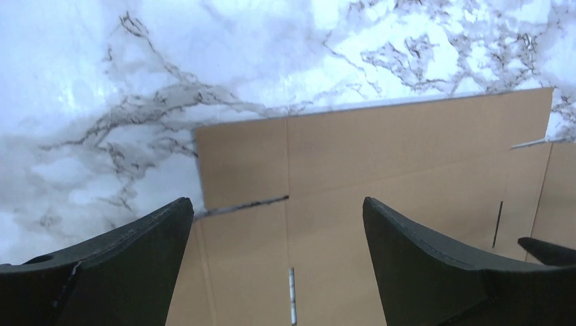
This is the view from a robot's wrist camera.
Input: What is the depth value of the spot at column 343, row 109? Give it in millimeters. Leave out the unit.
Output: 218
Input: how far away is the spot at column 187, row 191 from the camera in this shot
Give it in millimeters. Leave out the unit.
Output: 189
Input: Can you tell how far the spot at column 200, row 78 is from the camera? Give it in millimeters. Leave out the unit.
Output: 175
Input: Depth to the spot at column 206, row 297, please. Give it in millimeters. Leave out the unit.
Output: 213
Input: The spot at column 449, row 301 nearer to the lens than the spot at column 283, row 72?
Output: yes
